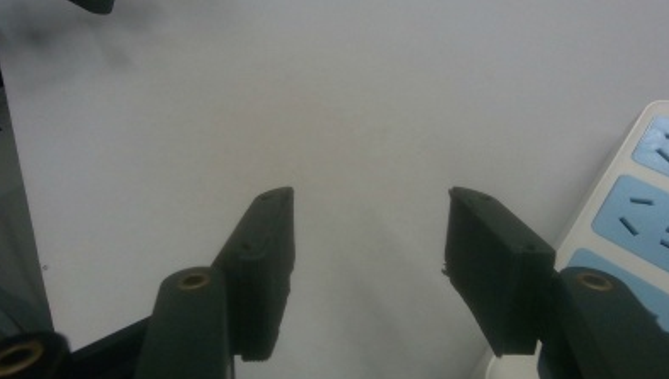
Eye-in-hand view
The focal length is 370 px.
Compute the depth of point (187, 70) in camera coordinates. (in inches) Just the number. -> 10.0
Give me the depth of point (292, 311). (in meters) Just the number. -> 0.155
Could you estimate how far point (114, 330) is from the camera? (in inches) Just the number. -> 6.2
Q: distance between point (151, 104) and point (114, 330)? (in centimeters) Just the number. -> 14.2
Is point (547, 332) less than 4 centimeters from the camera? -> no
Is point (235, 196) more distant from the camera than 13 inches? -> no
